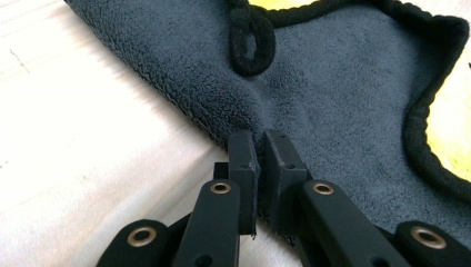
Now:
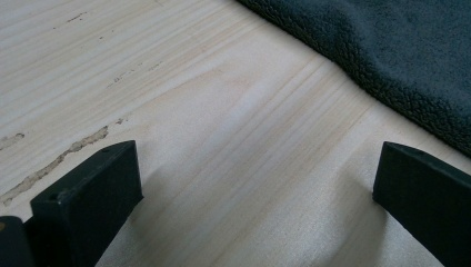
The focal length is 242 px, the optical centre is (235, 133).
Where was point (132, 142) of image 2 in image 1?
on the gripper
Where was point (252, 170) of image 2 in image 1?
out of view
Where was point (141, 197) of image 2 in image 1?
out of view
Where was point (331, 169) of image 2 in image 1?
out of view
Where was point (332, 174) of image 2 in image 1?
out of view
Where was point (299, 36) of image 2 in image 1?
[190, 130]
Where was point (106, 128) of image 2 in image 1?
out of view
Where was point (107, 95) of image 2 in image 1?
out of view
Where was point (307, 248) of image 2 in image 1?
out of view
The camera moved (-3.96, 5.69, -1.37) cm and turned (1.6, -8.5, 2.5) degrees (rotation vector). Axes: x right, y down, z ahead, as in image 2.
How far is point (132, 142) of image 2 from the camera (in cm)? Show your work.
Same point in image 1: it moves with the camera, so can't triangulate
Depth by eye ≈ 8.1 cm
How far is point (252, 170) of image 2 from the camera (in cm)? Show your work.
Same point in image 1: out of view, so can't triangulate
Depth by eye ≈ 10.1 cm
